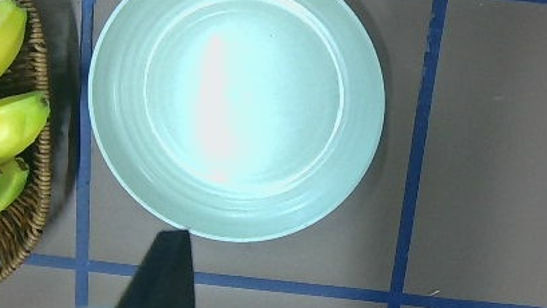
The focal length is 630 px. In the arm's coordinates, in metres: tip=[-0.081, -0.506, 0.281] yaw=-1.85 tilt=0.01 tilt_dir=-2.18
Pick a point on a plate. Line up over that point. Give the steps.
Plate: pixel (238, 99)
Where the gripper would land: (358, 66)
Gap right in the image ≈ -0.083 m
Gap up in the image ≈ -0.024 m
Image right, in the arm's axes = (cos(yaw), sin(yaw)) = (cos(-1.85), sin(-1.85)) = (-0.276, -0.961)
Image up, in the arm's axes = (-sin(yaw), cos(yaw)) = (0.961, -0.276)
Move = gap right × image right + gap up × image up = -0.083 × (-0.276, -0.961) + (-0.024) × (0.961, -0.276) = (0.000, 0.086) m
New position = tip + move = (-0.081, -0.506) + (0.000, 0.086) = (-0.081, -0.420) m
Length of the move = √(0.000² + 0.086²) = 0.086 m
Lined up to begin with (within 0.02 m)? 0.086 ≥ 0.02, so no
